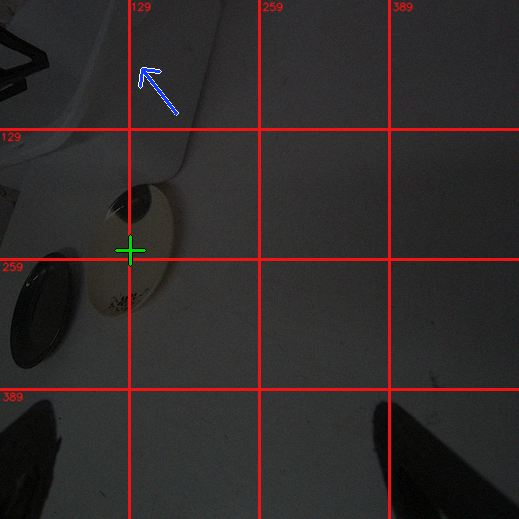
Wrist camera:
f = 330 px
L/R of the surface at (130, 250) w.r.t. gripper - Left.
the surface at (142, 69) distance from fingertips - 30.5 cm.
